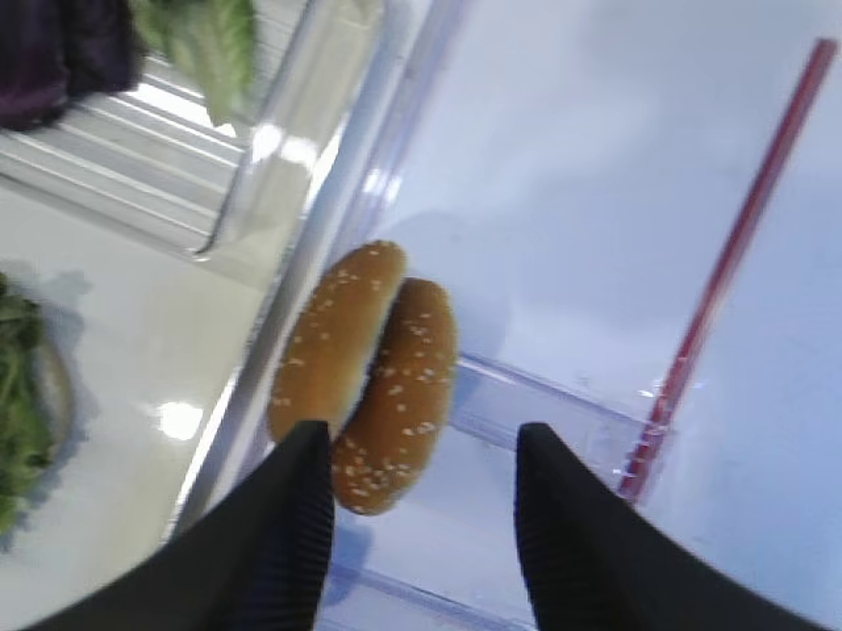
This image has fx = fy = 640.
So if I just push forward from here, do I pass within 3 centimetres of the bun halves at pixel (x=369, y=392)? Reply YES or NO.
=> NO
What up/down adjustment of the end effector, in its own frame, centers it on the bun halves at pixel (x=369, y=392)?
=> 3.9 centimetres down
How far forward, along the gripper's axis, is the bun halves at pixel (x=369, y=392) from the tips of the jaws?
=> ~9.6 centimetres
